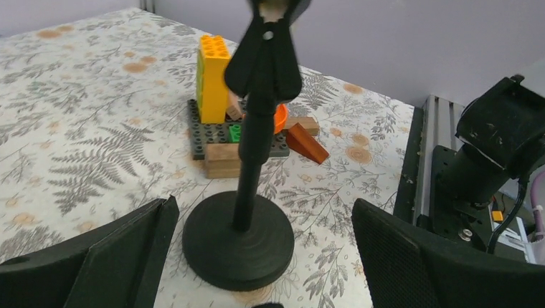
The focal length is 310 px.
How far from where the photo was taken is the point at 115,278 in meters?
0.091

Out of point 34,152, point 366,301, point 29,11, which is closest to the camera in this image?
point 366,301

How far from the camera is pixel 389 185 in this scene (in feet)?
1.358

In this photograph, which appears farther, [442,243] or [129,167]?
[129,167]

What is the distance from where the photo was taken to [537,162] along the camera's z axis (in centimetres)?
32.0

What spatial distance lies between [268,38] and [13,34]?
64.0 cm

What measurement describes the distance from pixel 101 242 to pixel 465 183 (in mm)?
414

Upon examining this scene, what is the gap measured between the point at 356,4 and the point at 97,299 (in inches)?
26.99

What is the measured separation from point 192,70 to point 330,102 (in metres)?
0.259

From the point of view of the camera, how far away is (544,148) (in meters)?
0.315

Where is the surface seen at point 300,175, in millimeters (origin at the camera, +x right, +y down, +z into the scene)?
(35, 27, 398)

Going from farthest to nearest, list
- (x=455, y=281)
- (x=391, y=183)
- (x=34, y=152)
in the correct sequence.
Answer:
(x=391, y=183), (x=34, y=152), (x=455, y=281)

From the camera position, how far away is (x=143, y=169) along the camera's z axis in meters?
0.355

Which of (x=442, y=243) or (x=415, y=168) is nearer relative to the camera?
(x=442, y=243)

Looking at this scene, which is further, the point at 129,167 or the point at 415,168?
the point at 415,168

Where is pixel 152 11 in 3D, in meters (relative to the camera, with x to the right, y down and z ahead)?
(-0.319, -0.379, 0.814)

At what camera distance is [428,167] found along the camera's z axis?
45.8cm

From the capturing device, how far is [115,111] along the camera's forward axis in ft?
1.412

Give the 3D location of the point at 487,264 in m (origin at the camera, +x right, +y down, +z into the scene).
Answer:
(0.048, 0.025, 0.068)

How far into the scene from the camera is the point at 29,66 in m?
0.478

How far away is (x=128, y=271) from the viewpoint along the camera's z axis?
0.327 ft

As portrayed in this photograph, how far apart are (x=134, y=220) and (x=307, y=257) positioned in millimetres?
229

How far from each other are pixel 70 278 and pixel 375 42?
69.5 cm
